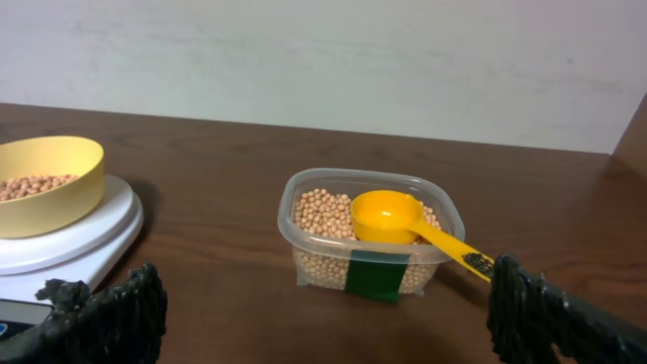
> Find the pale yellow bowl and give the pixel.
48,196
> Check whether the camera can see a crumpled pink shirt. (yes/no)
no
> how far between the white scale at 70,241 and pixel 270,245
17.5 cm
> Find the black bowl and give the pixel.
not found
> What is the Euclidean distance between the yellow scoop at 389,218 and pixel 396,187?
4.6 cm
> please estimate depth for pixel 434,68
55.8 cm
